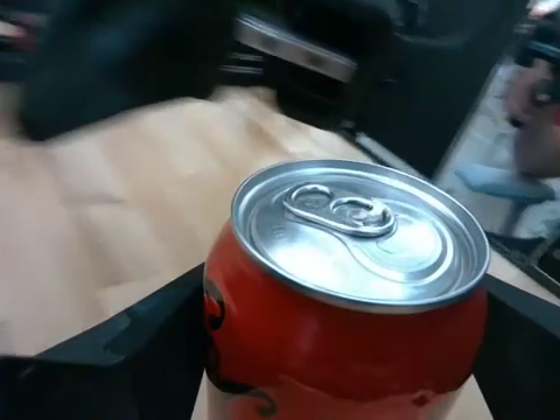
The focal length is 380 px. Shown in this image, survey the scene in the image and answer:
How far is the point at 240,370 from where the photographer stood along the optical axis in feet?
0.24

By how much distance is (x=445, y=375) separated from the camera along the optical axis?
70mm

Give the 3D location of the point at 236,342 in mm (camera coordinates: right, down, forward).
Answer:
(-8, 26, 73)

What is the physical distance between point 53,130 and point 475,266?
0.12m

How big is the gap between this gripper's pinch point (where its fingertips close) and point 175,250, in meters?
0.17

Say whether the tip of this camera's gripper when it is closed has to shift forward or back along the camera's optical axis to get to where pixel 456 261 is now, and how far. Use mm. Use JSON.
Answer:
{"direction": "back", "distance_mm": 32}

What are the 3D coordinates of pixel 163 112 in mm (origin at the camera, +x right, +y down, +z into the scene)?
(-123, -104, 409)

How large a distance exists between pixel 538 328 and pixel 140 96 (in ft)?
0.43

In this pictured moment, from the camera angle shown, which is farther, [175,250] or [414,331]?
[175,250]

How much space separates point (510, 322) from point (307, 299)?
0.144 ft

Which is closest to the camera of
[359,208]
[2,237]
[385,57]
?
[359,208]

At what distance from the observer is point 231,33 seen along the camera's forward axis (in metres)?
0.14

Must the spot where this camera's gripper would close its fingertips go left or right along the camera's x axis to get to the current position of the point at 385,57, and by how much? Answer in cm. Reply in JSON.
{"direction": "right", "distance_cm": 2.4}

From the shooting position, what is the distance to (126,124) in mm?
370

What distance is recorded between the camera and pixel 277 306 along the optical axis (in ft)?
0.23

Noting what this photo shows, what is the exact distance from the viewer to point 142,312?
75mm

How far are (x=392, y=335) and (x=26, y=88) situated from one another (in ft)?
0.38

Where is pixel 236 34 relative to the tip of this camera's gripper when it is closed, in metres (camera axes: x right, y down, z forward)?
(-0.032, -0.086, 0.035)

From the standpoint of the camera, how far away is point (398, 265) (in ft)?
0.24

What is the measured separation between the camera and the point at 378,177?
98 mm

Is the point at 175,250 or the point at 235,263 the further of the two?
the point at 175,250

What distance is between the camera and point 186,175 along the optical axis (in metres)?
0.33

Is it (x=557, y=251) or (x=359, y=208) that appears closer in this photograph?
(x=359, y=208)

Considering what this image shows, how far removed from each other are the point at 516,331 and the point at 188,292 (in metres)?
0.07

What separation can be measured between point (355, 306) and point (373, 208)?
0.099 ft

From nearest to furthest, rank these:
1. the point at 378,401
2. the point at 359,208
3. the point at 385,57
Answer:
the point at 378,401
the point at 359,208
the point at 385,57

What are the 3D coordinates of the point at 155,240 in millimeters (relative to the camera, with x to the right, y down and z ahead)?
(-82, 21, 254)
